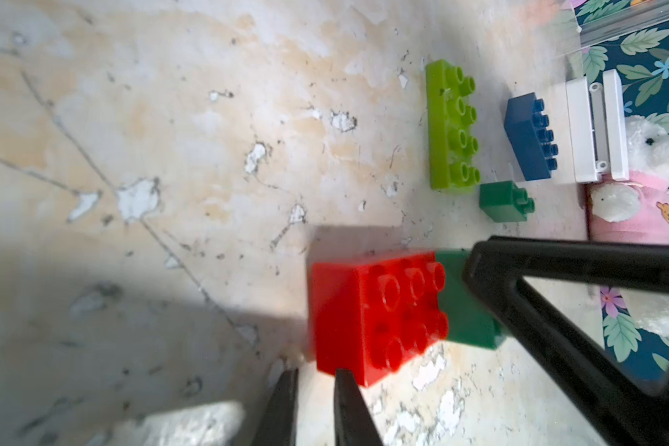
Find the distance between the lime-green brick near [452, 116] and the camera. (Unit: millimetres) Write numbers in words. One hundred seventy millimetres.
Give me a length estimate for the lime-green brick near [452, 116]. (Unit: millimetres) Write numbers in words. Sixty-one millimetres.
